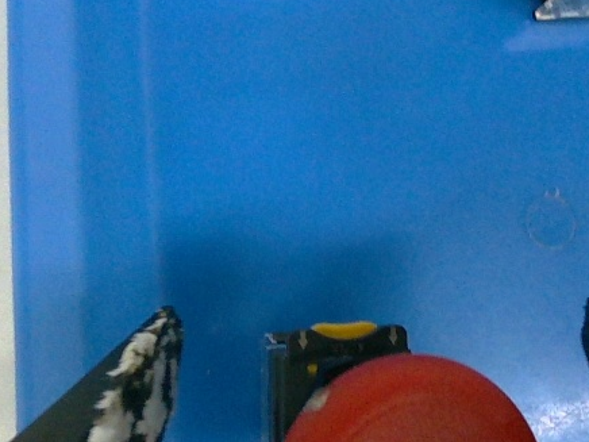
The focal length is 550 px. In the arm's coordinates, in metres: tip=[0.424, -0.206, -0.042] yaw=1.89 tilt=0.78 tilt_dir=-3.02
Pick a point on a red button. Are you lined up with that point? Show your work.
Red button: at (410, 437)
Where the gripper would land, going straight down: (368, 323)
Offset right in the picture ≈ -0.005 m (as if seen from straight overhead; perspective puts the point's pixel right of the landing spot)
Offset up in the picture ≈ -0.014 m
Picture right, in the arm's axes = (cos(yaw), sin(yaw)) = (cos(1.89), sin(1.89)) = (-0.314, 0.949)
Picture up, in the arm's axes = (-sin(yaw), cos(yaw)) = (-0.949, -0.314)
Move = offset right × picture right + offset up × picture up = -0.005 × (-0.314, 0.949) + (-0.014) × (-0.949, -0.314) = (0.015, 0.000) m
New position = tip + move = (0.424, -0.206) + (0.015, 0.000) = (0.439, -0.206) m
Length of the move = √(0.015² + 0.000²) = 0.015 m
Lined up (within 0.02 m)? 0.015 < 0.02, so yes
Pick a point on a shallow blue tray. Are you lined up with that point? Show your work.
Shallow blue tray: at (300, 107)
Where the gripper would land, going straight down: (368, 323)
Offset right in the picture ≈ -0.011 m
Offset up in the picture ≈ 0.059 m
Picture right, in the arm's axes = (cos(yaw), sin(yaw)) = (cos(1.89), sin(1.89)) = (-0.314, 0.949)
Picture up, in the arm's axes = (-sin(yaw), cos(yaw)) = (-0.949, -0.314)
Move = offset right × picture right + offset up × picture up = -0.011 × (-0.314, 0.949) + 0.059 × (-0.949, -0.314) = (-0.053, -0.029) m
New position = tip + move = (0.424, -0.206) + (-0.053, -0.029) = (0.371, -0.235) m
Length of the move = √((-0.053)² + (-0.029)²) = 0.060 m
Lined up (within 0.02 m)? 0.060 ≥ 0.02, so no
